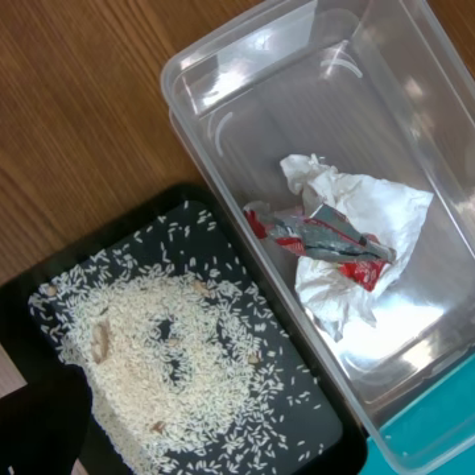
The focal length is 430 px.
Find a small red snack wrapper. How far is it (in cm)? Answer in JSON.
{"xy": [319, 236], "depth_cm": 28.4}
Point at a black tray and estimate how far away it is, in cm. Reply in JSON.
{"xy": [29, 345], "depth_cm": 33.9}
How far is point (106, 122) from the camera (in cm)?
36.2
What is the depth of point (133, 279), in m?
0.356
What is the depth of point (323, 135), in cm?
38.5
